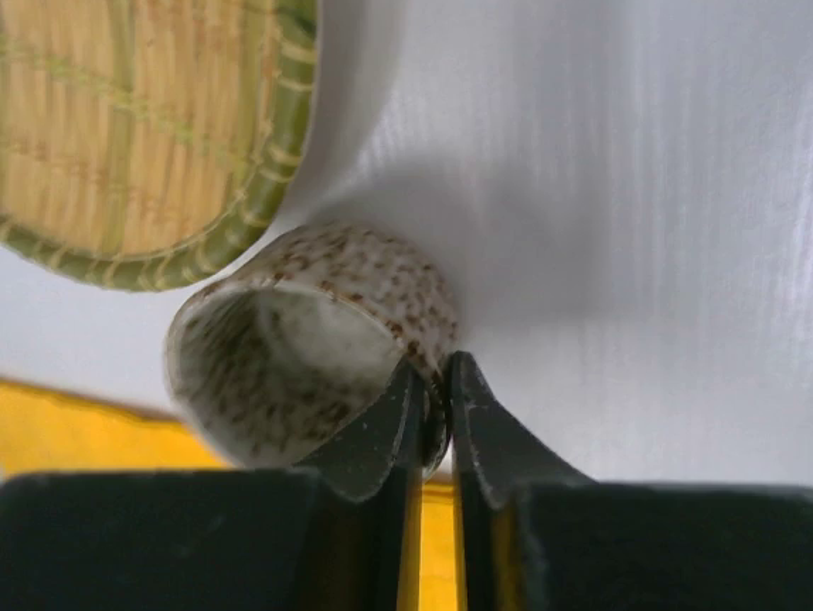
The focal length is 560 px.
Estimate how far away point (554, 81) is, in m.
0.117
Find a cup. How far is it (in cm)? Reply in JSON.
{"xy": [278, 352], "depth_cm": 16.6}
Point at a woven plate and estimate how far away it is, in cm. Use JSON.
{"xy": [159, 60], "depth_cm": 13.8}
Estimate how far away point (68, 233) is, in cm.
17.3
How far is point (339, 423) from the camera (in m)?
0.165
